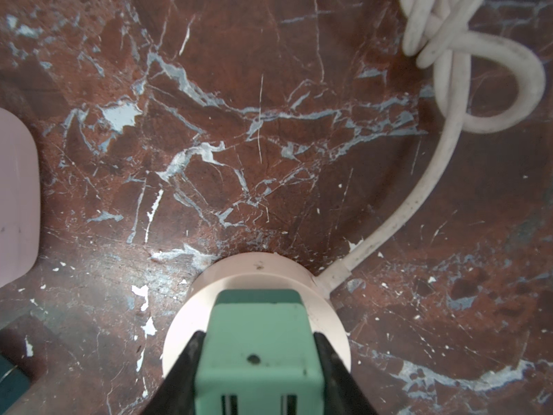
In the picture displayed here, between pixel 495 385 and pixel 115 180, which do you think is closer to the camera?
pixel 115 180

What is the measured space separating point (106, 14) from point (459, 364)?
0.962 ft

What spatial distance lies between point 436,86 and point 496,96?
0.142 ft

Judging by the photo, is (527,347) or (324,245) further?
(527,347)

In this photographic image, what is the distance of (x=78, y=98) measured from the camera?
12.2 cm

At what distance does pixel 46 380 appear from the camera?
0.145 m

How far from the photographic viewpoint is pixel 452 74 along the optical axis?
0.123 meters

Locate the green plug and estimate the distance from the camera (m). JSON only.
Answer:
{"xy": [256, 312], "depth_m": 0.093}

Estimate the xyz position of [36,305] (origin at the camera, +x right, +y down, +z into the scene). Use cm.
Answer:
(-15.5, 5.9, 13.7)

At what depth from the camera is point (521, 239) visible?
15.7cm

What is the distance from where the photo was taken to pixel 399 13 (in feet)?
0.432

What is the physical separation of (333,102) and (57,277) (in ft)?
0.640

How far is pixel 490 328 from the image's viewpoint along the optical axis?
0.543 feet

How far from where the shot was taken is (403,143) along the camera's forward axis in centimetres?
14.2

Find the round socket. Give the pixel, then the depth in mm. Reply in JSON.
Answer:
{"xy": [247, 268], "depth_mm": 120}

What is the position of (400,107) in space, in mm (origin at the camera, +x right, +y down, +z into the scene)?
(69, -53, 139)

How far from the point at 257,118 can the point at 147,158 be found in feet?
0.221

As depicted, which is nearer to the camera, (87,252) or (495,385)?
(87,252)

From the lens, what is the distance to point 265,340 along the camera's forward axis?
80 millimetres
